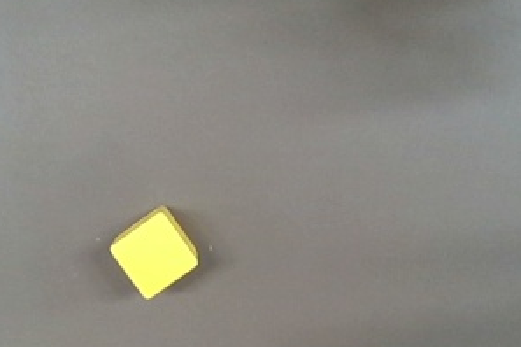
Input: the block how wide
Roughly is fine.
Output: About 5 centimeters
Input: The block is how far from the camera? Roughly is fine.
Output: About 51 centimeters
